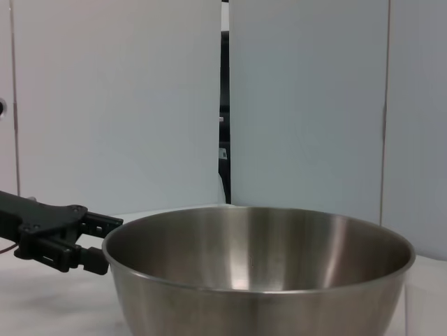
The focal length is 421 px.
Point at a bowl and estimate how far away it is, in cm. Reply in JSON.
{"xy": [258, 274], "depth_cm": 39.8}
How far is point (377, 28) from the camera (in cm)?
62.1
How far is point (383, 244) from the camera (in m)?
0.332
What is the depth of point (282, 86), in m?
0.786
